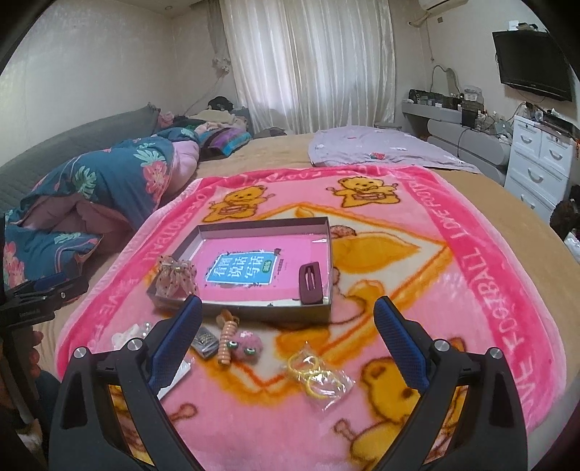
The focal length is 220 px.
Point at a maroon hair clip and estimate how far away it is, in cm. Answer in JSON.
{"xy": [311, 283], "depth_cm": 31.7}
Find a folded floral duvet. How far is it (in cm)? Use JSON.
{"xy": [101, 195], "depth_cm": 45.8}
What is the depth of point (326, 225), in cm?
44.7
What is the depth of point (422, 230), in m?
0.410
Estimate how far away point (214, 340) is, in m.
0.256
